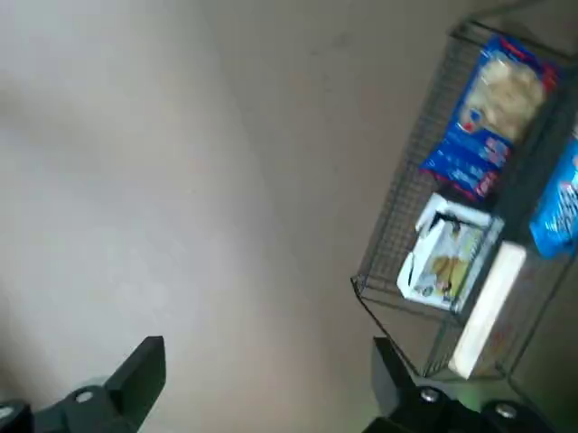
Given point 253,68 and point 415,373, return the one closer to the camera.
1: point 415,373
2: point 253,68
2
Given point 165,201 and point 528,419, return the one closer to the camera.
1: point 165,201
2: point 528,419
2
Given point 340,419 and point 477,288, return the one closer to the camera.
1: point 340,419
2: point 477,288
2
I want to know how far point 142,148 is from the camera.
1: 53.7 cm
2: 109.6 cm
1
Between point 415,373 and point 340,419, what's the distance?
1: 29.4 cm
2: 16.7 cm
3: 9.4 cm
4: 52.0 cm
2
